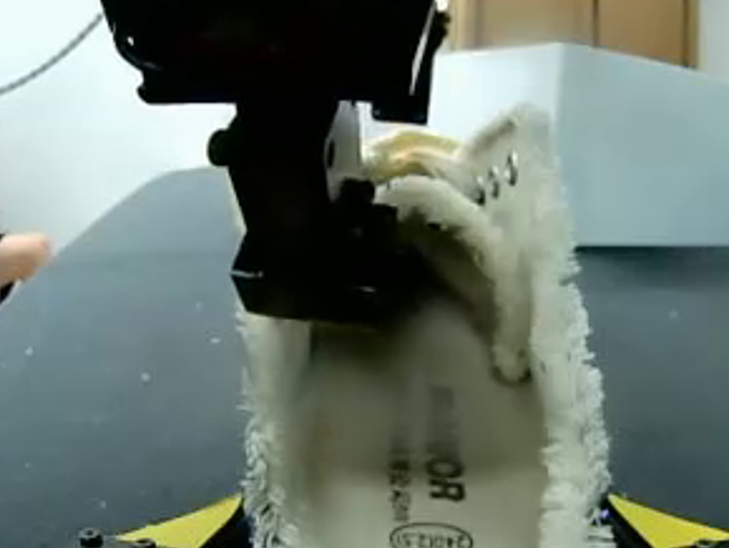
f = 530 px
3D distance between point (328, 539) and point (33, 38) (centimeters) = 179.5
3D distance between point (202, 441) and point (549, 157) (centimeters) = 13.9
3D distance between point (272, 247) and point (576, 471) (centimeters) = 6.9
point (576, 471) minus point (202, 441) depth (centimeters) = -8.4
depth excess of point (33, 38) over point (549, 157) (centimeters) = 119.0
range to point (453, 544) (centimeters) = 9.6
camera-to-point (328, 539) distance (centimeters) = 9.6
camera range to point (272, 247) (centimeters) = 9.9
